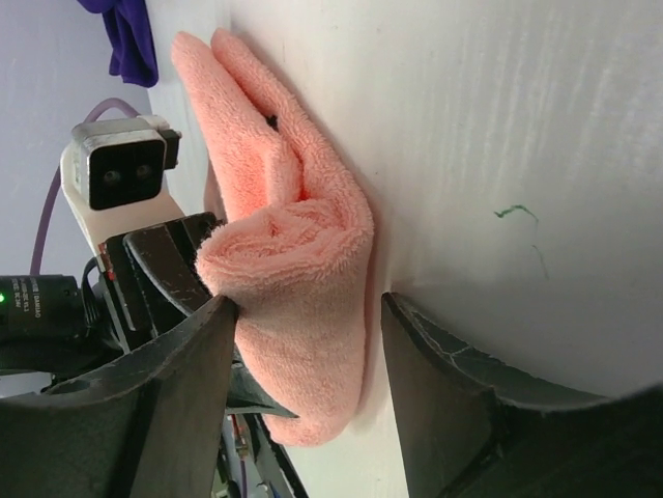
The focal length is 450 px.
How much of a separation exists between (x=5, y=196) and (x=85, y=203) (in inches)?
19.98

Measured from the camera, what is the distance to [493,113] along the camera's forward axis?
94 mm

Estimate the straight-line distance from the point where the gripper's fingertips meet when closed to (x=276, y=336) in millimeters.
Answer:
17

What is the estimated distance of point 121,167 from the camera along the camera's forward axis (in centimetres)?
23.0

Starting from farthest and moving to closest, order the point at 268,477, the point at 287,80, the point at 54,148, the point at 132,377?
the point at 54,148
the point at 268,477
the point at 287,80
the point at 132,377

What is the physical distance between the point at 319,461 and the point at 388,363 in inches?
7.06

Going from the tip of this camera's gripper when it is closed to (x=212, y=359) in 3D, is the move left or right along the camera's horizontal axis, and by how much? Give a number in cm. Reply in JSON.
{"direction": "left", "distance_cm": 2.2}

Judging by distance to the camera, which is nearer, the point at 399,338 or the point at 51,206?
the point at 399,338

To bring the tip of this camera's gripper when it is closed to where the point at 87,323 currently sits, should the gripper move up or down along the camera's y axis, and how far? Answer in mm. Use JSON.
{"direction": "down", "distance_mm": 29}

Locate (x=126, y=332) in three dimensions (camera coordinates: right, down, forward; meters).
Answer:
(-0.106, 0.043, 0.227)

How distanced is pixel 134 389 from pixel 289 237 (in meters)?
0.083

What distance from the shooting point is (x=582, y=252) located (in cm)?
8.4

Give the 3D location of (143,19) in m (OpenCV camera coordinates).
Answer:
(-0.187, -0.228, 0.434)

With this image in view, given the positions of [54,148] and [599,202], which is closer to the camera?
[599,202]

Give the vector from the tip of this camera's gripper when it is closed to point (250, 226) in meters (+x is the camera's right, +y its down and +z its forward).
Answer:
(-0.019, -0.025, 0.000)

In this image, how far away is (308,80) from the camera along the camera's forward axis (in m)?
0.164

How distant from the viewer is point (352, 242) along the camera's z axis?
14.2 cm

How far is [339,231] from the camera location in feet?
0.479

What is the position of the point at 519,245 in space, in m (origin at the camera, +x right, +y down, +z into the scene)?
(0.040, -0.001, 0.097)

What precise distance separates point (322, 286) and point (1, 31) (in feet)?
2.068

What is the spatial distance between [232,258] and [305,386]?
0.058 metres

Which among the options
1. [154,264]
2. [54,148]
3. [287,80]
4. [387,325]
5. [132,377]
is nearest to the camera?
[132,377]

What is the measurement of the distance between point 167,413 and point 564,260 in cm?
8.0

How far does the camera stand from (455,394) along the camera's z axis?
75 millimetres

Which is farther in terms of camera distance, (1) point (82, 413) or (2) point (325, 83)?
(2) point (325, 83)

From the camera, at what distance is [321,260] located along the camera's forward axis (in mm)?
139

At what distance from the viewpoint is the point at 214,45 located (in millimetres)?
198
